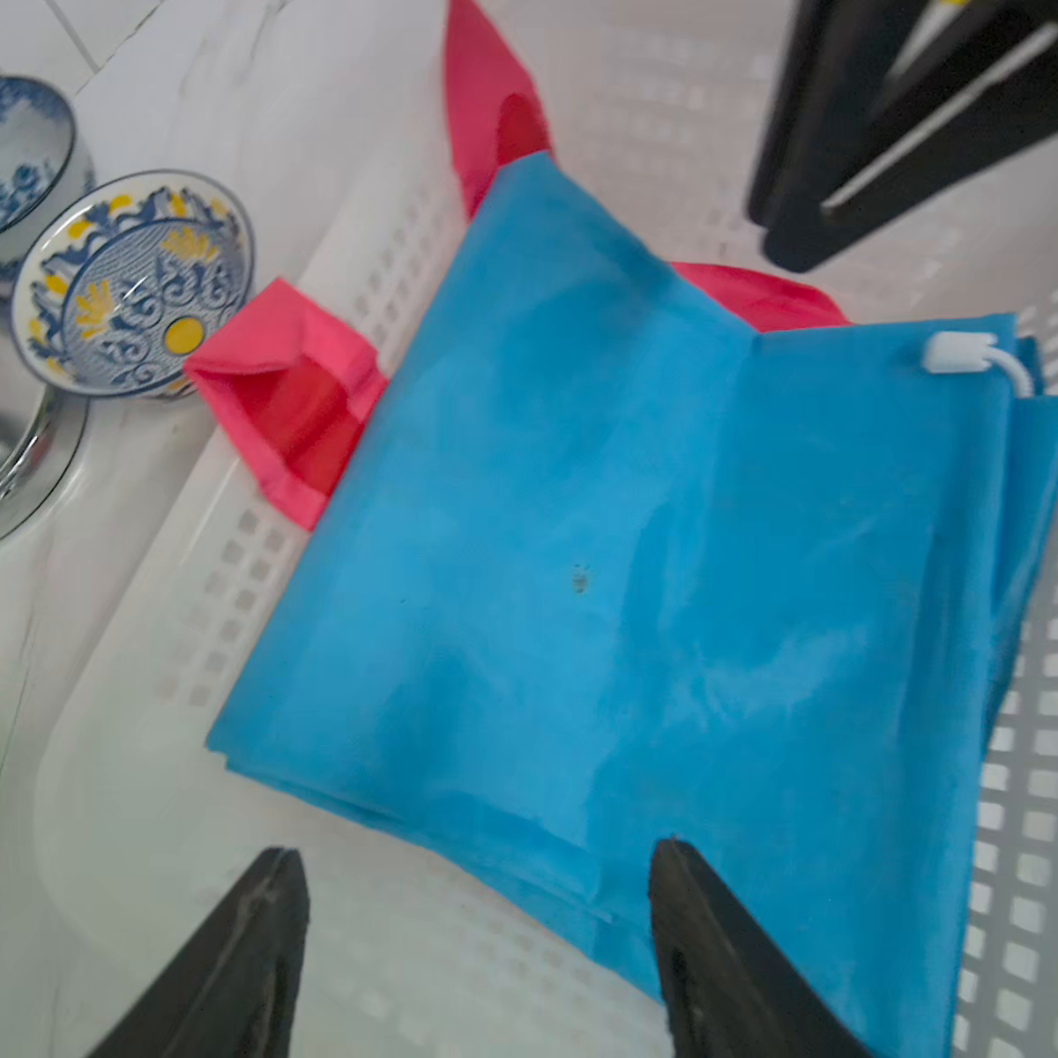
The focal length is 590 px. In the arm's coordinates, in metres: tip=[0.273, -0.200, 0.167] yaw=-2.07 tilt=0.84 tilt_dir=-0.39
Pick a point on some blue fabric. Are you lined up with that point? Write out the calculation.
Blue fabric: pixel (651, 604)
Going straight down, the gripper lands at: (492, 819)
Offset right in the image ≈ 0.058 m
Offset up in the image ≈ 0.065 m
Image right, in the arm's axes = (cos(yaw), sin(yaw)) = (cos(-2.07), sin(-2.07)) = (-0.479, -0.878)
Image up, in the arm's axes = (-sin(yaw), cos(yaw)) = (0.878, -0.479)
Move = offset right × image right + offset up × image up = 0.058 × (-0.479, -0.878) + 0.065 × (0.878, -0.479) = (0.029, -0.082) m
Target = tip + move = (0.273, -0.200) + (0.029, -0.082) = (0.302, -0.282) m
Length of the move = √(0.029² + (-0.082)²) = 0.087 m
Lined up (within 0.02 m)? 0.087 ≥ 0.02, so no
